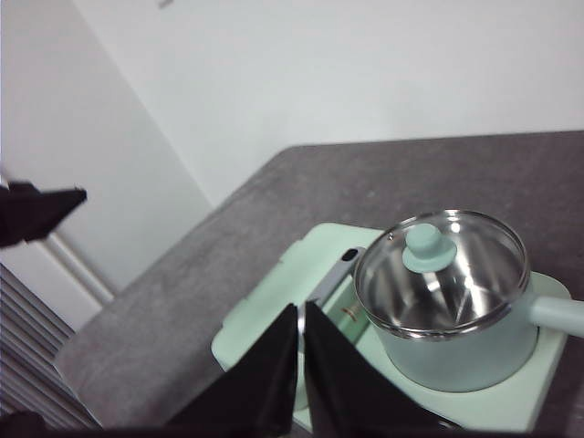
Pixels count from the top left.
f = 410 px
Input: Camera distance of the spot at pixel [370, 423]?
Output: Roughly 66 millimetres.
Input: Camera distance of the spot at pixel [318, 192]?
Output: Roughly 878 millimetres.
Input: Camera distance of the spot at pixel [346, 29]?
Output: Roughly 817 millimetres.
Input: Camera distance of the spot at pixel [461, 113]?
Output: Roughly 788 millimetres.
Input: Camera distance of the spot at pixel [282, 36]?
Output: Roughly 916 millimetres.
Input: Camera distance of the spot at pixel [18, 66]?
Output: Roughly 1114 millimetres.
